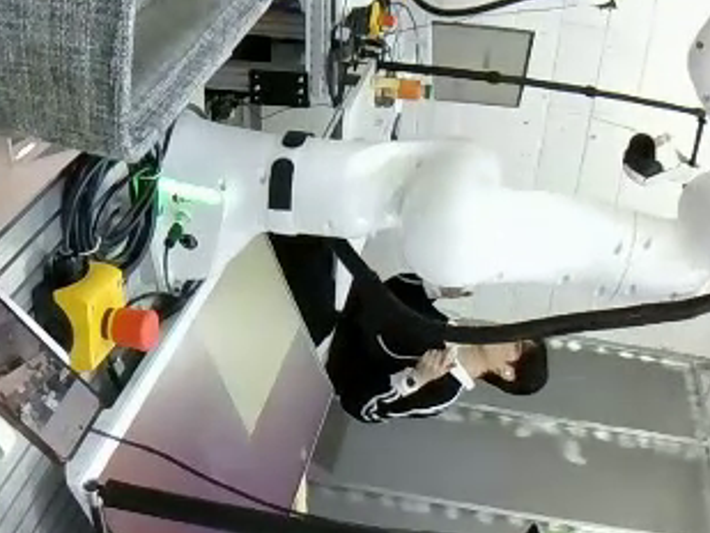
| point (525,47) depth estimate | 271 centimetres. |
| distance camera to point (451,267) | 84 centimetres. |
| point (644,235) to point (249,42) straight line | 153 centimetres. |
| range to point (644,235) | 78 centimetres. |
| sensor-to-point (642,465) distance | 381 centimetres. |
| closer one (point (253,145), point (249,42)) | Point (253,145). |
